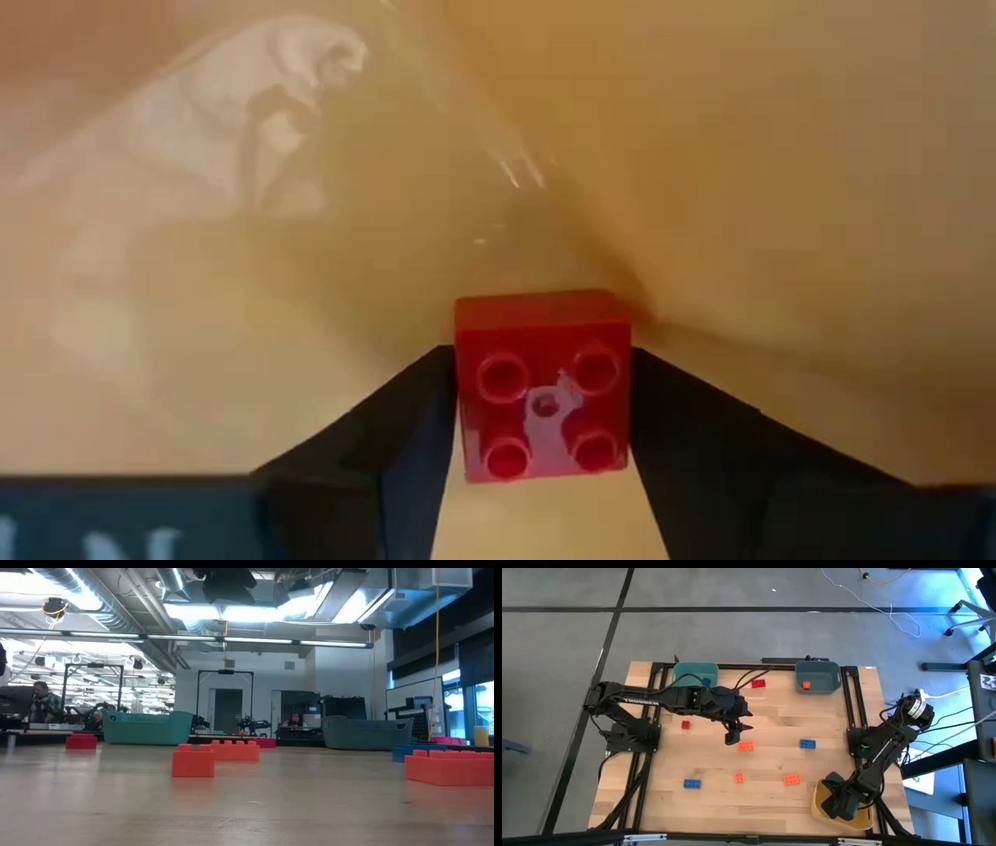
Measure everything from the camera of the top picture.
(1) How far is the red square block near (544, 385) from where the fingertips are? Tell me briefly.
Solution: 1.7 cm, roughly.
